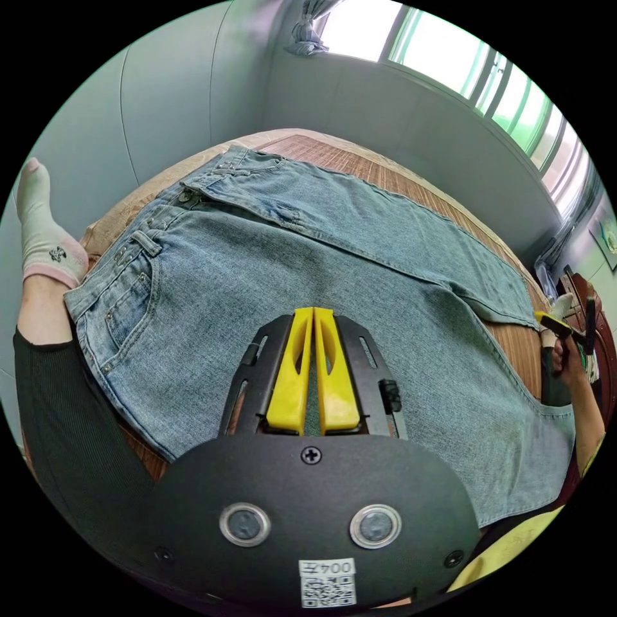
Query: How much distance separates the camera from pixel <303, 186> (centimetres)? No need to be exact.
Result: 29 centimeters
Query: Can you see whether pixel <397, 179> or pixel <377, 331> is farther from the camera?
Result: pixel <397, 179>
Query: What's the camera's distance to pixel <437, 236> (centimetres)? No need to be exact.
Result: 33 centimeters
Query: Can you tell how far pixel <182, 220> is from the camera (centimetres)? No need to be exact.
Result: 18 centimeters
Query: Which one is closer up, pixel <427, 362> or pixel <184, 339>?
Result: pixel <184, 339>
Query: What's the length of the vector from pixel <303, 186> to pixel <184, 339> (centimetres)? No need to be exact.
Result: 32 centimeters
